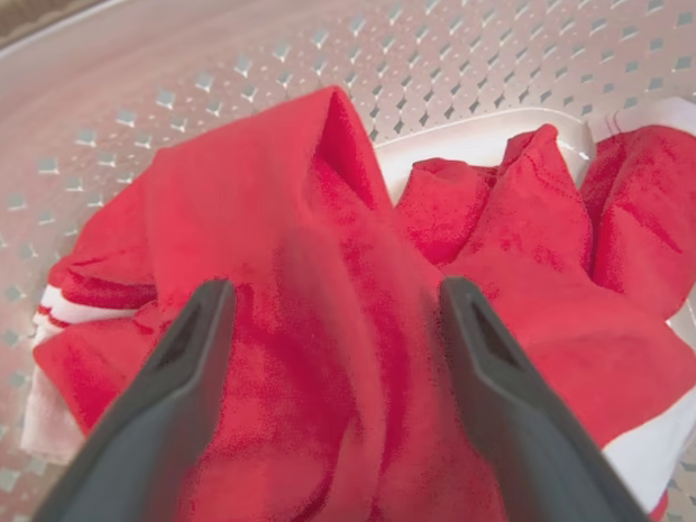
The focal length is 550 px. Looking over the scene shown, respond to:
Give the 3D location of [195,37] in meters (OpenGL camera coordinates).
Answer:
(-0.040, 0.059, -0.142)

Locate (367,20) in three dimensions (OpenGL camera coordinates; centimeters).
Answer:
(0.6, 7.1, -16.0)

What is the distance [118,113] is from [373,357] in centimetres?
10.6

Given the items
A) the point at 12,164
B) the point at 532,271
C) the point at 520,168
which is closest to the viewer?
the point at 12,164

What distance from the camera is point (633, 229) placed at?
194mm

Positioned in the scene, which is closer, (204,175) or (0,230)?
(204,175)

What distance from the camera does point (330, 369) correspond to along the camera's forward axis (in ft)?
0.358

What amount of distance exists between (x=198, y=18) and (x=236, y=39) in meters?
0.014

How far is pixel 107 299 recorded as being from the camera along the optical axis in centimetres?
17.0

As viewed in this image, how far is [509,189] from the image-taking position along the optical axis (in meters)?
0.192

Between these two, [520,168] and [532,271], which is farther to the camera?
[520,168]

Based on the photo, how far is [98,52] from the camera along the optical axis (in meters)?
0.133

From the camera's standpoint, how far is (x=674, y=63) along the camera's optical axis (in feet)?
0.628

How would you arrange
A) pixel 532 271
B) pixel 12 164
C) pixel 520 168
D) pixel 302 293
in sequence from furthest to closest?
pixel 520 168 > pixel 532 271 > pixel 12 164 > pixel 302 293

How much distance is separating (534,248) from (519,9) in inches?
3.06

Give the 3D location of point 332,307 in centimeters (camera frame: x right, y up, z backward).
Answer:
(-0.3, -0.9, -10.5)

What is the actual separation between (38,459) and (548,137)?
20.6 centimetres

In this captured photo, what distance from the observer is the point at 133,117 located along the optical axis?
15.9 centimetres

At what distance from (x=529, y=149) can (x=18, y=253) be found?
17.5 centimetres

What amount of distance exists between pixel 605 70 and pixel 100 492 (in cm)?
21.4

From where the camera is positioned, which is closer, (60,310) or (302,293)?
(302,293)

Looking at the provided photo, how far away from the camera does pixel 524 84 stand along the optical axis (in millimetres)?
215

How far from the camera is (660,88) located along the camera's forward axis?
0.203 metres
